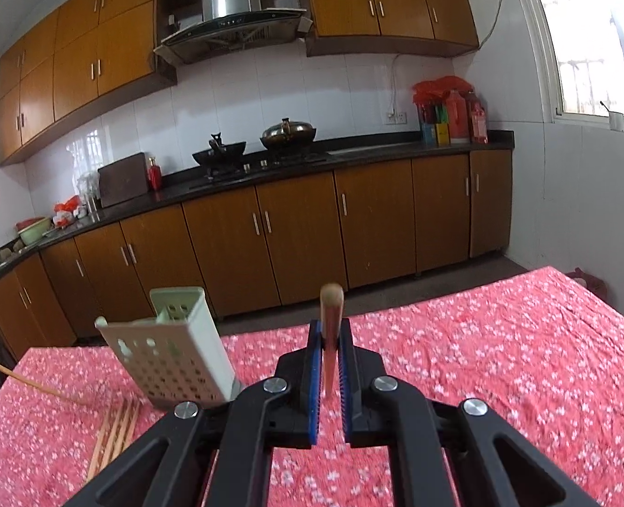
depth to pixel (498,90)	4.3 ft
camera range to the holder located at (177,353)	0.8 ft
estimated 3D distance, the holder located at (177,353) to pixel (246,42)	5.8 ft
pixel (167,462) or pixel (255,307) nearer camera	Pixel (167,462)
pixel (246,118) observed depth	5.4 ft
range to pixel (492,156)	4.5 ft
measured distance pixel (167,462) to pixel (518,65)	6.3 ft
